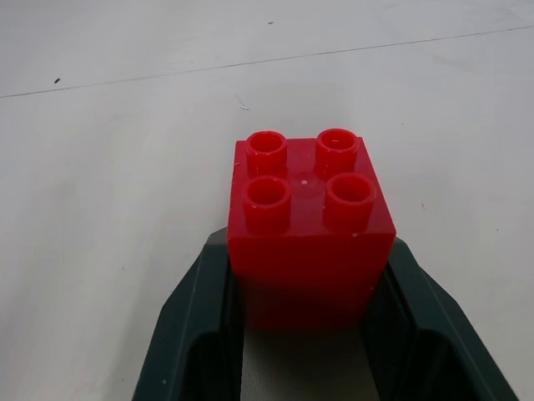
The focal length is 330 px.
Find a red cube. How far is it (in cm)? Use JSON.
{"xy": [312, 229], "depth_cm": 6.1}
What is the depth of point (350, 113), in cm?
14.8
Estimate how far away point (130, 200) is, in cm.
11.8
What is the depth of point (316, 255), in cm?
6.3
